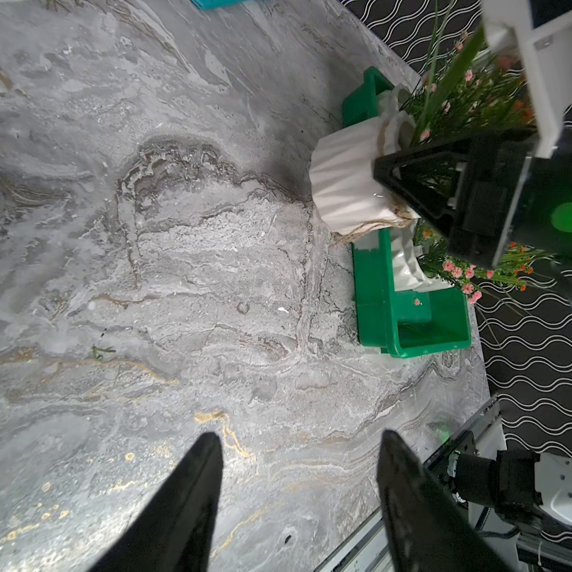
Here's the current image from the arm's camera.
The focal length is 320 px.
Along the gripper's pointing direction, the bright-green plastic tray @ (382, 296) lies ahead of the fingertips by 10.9 inches.
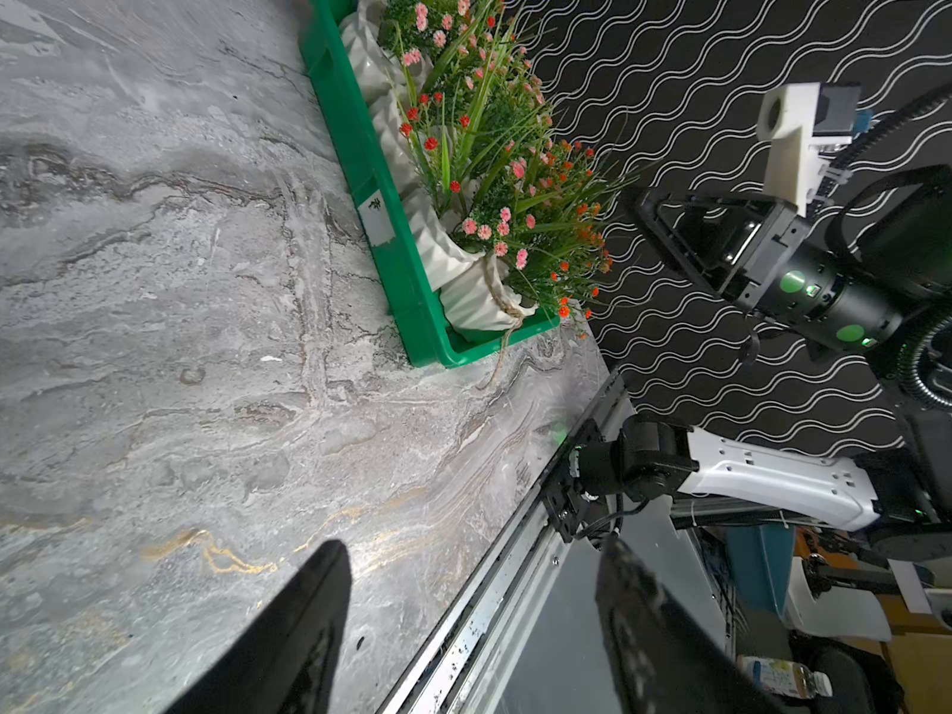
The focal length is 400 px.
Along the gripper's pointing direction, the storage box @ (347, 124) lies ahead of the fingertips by 14.6 inches.
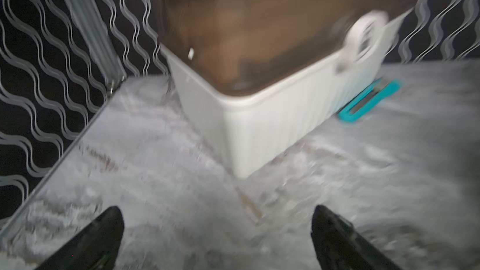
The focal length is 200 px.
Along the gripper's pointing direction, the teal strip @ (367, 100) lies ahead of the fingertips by 9.1 inches.
